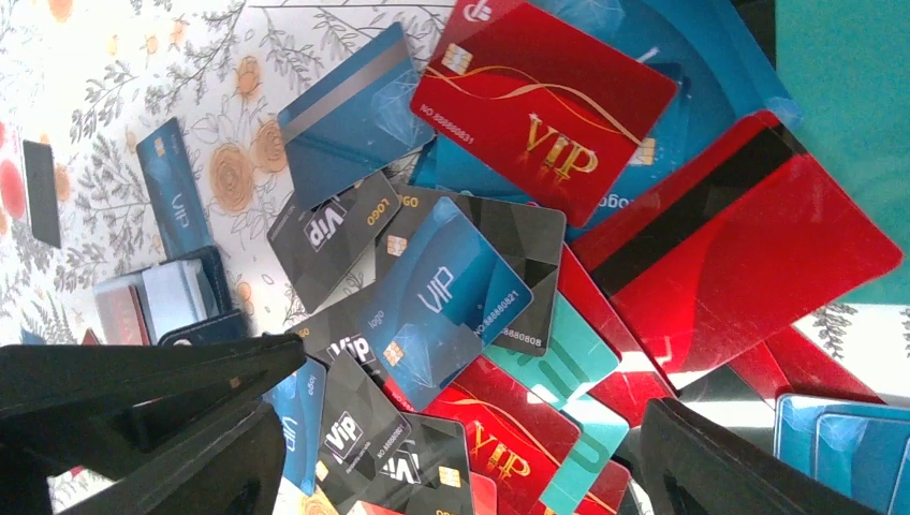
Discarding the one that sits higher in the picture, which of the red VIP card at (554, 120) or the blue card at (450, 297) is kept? the blue card
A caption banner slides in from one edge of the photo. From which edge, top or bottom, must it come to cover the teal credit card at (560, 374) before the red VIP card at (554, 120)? bottom
